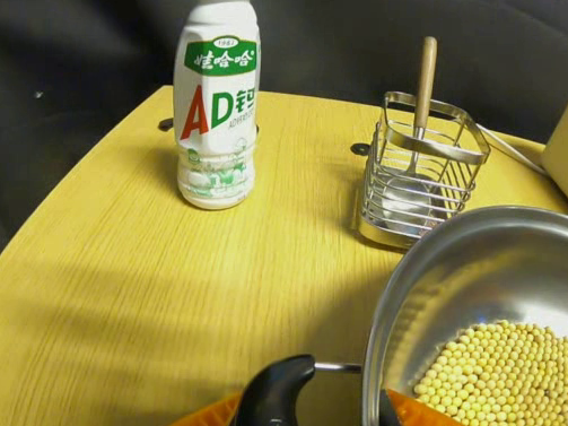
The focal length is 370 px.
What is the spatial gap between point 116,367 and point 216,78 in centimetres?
19.6

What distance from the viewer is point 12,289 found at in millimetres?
187

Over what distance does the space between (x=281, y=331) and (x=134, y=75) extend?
524 millimetres

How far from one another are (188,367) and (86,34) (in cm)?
57.4

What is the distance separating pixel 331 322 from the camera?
206 mm

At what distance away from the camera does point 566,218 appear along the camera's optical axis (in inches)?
7.34

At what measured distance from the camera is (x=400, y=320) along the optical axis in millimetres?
158

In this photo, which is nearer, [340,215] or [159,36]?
[340,215]

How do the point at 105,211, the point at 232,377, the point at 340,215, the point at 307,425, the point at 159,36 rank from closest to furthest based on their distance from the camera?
the point at 307,425 < the point at 232,377 < the point at 105,211 < the point at 340,215 < the point at 159,36

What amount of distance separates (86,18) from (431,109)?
0.53 m

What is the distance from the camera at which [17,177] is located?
20.82 inches

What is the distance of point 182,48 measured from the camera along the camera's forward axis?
0.20 metres

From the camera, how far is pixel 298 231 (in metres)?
0.27

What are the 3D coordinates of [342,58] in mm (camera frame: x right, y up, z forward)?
(92, 298, 563)

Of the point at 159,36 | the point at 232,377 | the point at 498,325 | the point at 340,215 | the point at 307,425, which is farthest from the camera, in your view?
the point at 159,36

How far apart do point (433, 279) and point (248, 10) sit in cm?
21.4

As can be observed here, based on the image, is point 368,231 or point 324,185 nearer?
point 368,231

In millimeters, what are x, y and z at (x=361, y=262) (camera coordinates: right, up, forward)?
(54, -40, 251)

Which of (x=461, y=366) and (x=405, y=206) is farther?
(x=405, y=206)

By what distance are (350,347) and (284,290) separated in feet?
0.19

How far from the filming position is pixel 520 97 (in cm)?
58.5

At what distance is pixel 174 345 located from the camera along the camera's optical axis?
7.13 inches

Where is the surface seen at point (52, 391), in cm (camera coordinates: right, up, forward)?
(-12.6, -10.2, 14.1)
